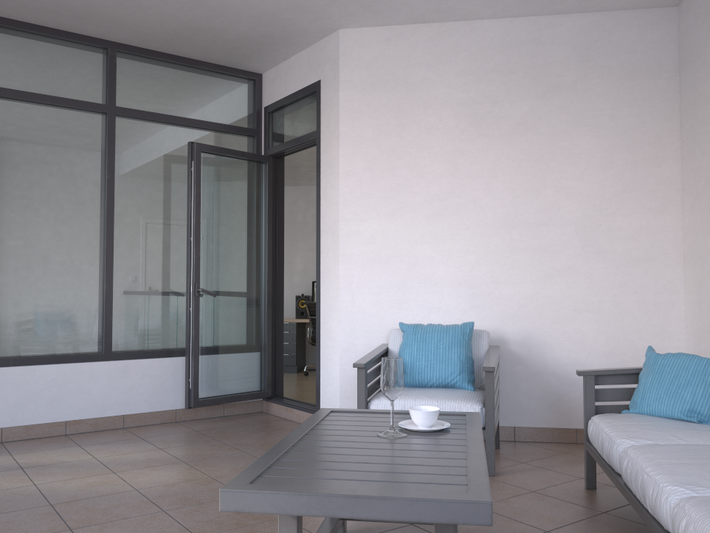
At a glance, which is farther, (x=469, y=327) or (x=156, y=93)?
(x=156, y=93)

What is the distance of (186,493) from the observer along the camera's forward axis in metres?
3.26

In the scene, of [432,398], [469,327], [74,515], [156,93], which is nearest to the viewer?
[74,515]

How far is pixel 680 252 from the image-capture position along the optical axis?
427 cm

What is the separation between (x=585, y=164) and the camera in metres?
4.39

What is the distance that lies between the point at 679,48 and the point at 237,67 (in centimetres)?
337

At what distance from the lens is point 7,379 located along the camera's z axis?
4.43 m

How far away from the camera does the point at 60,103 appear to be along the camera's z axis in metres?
4.72

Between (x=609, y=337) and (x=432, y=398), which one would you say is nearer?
(x=432, y=398)

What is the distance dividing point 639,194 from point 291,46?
9.08 feet

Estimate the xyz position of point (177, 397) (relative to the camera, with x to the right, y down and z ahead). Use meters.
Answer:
(-1.38, 1.02, 5.11)

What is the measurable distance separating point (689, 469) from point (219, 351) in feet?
12.0

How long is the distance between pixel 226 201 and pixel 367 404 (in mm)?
2228

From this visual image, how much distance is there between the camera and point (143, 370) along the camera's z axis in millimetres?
4959

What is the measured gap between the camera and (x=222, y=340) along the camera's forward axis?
5145 millimetres

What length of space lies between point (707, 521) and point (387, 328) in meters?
2.95

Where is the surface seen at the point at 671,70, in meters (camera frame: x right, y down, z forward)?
(2.10, -1.30, 4.33)

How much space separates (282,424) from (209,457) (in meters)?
1.04

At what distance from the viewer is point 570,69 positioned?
175 inches

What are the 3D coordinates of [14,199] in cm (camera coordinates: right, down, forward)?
(-236, -46, 455)

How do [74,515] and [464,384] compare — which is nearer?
[74,515]

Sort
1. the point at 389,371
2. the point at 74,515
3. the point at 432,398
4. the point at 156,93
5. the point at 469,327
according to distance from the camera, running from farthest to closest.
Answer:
the point at 156,93
the point at 469,327
the point at 432,398
the point at 74,515
the point at 389,371

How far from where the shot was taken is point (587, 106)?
4406 mm
